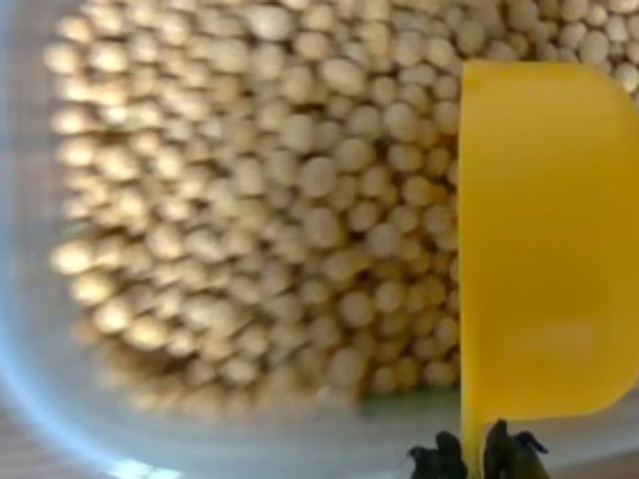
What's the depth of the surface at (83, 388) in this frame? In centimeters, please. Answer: 13.3 centimeters.
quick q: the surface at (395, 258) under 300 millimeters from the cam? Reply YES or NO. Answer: YES.
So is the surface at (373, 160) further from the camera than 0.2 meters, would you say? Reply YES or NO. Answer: NO.
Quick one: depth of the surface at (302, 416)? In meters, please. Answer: 0.144 meters.
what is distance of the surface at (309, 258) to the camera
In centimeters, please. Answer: 14.9 centimeters.
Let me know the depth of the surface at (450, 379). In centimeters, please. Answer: 15.2 centimeters.
